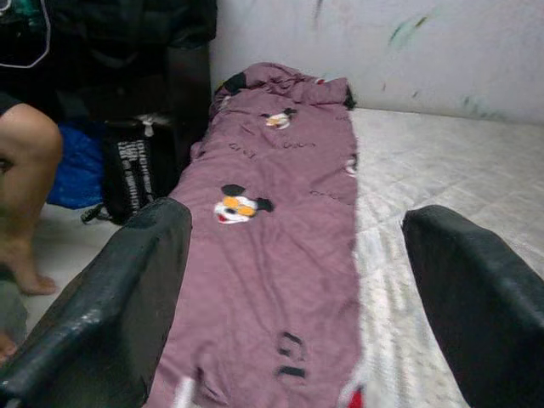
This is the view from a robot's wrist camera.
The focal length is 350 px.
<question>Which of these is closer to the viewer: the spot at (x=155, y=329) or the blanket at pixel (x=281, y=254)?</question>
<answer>Should be the spot at (x=155, y=329).</answer>
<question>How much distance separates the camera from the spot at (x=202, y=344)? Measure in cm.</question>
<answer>47.1 centimeters or so.</answer>
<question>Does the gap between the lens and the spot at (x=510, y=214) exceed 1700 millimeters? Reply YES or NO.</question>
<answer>NO</answer>
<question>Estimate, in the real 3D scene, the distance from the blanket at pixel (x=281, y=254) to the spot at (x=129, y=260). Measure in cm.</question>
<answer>They're about 57.0 centimeters apart.</answer>
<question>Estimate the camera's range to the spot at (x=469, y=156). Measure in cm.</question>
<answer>That's 103.0 centimeters.</answer>
